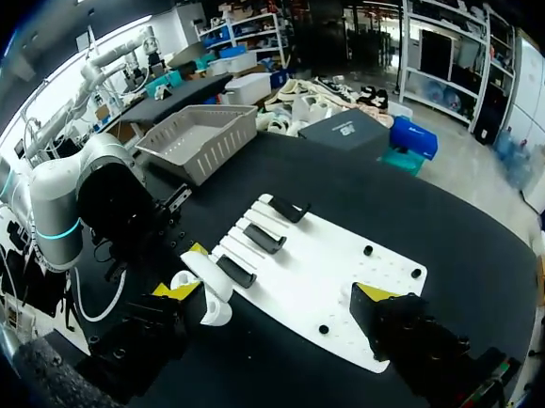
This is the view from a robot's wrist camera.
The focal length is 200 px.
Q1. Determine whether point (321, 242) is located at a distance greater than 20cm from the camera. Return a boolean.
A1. true

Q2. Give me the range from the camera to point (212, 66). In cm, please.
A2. 224.8

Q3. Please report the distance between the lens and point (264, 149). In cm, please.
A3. 45.7

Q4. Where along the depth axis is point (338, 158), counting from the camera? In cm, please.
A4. 39.3

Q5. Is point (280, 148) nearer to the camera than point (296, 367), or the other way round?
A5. point (296, 367)

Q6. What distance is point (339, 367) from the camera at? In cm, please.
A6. 16.6

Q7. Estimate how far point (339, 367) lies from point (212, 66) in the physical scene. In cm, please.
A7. 315.5

